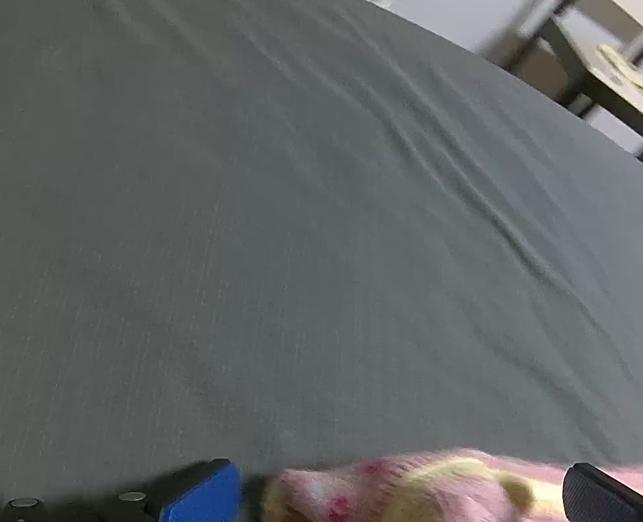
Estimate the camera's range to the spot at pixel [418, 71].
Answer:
Roughly 33.3 cm
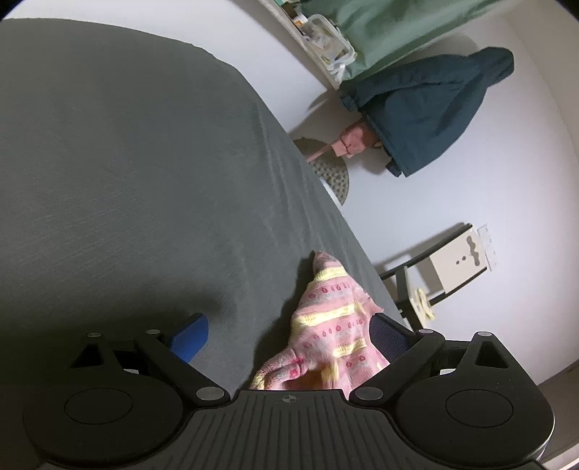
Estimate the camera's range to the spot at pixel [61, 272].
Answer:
Roughly 8.8 cm
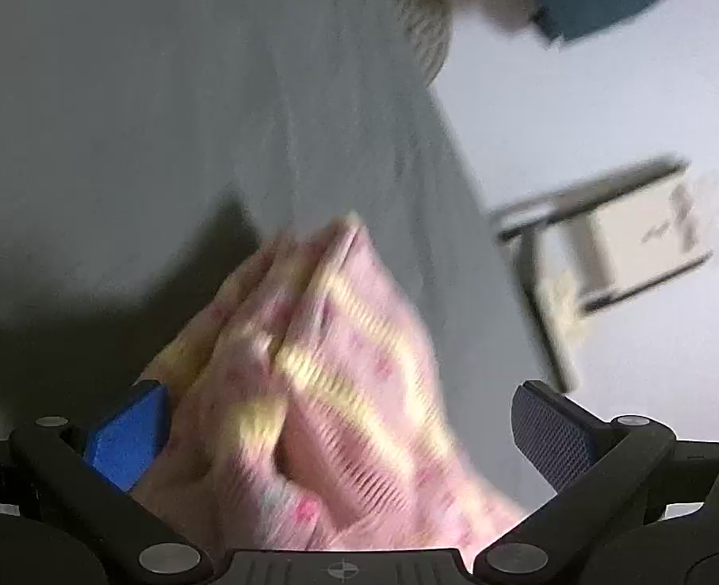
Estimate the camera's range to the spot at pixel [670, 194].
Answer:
Roughly 165.5 cm
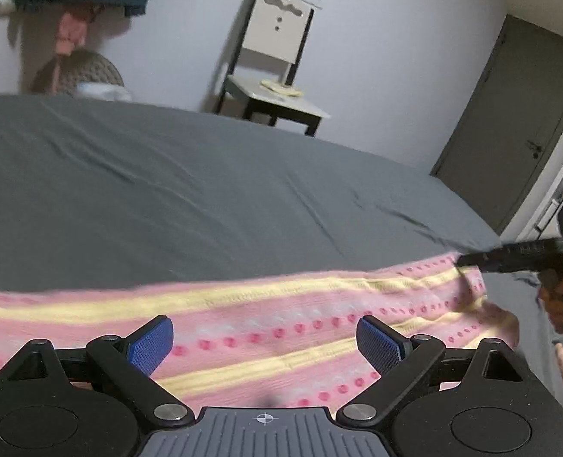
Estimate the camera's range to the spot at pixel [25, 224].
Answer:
Roughly 21.5 cm
